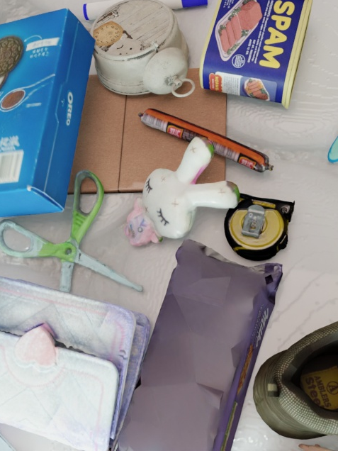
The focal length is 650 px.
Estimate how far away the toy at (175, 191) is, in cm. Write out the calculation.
Edges: (132, 245), (232, 182)
Physical size ≈ 11.2 cm
Apparent size = √((232 − 132)² + (245 − 182)²) = 118 px
Depth = focal length × physical size / apparent size = 650 × 11.2 / 118 = 61.7 cm
